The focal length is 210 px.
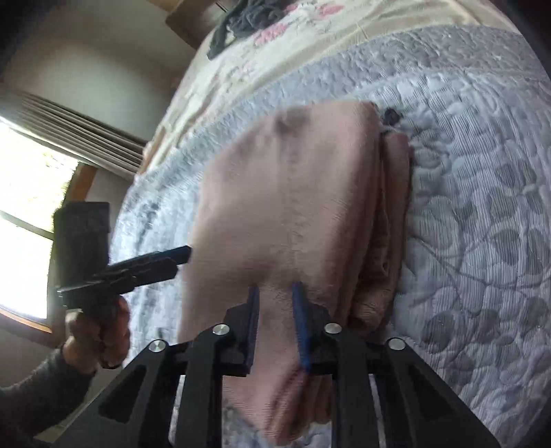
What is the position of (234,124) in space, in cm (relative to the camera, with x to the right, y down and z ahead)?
(-9.2, -24.6, 42.2)

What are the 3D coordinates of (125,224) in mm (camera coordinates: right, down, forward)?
(-675, -46, 775)

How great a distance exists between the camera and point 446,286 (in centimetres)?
9.7

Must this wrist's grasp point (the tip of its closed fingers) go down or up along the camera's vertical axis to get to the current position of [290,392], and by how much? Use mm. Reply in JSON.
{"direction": "down", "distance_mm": 56}

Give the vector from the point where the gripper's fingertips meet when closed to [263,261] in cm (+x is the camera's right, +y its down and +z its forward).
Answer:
(-1.0, -1.7, 1.9)

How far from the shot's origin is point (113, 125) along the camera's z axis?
1150 mm

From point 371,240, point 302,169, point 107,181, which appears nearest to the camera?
point 371,240

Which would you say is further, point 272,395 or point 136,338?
point 136,338

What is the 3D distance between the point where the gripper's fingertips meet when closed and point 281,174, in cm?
9.2

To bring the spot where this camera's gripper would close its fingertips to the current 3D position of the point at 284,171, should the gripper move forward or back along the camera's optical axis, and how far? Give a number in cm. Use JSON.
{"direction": "forward", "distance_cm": 3.5}

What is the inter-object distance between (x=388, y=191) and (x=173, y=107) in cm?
121.6

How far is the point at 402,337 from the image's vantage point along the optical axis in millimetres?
106

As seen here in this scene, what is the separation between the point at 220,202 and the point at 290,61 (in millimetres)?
355

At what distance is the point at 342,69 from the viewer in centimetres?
22.1

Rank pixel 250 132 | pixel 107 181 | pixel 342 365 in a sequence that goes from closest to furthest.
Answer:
pixel 342 365 < pixel 250 132 < pixel 107 181

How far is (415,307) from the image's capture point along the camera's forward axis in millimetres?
107

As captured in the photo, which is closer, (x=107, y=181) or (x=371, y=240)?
(x=371, y=240)

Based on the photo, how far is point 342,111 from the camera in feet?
0.48

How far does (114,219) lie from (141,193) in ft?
2.70

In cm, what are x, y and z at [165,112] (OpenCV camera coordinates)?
(-102.1, -112.4, 151.8)

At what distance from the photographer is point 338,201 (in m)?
0.13

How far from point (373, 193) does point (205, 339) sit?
12.9 centimetres

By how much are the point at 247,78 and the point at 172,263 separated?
1.817 feet

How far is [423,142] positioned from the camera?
129mm

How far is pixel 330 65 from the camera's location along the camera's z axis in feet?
0.79

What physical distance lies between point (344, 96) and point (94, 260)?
0.36 m
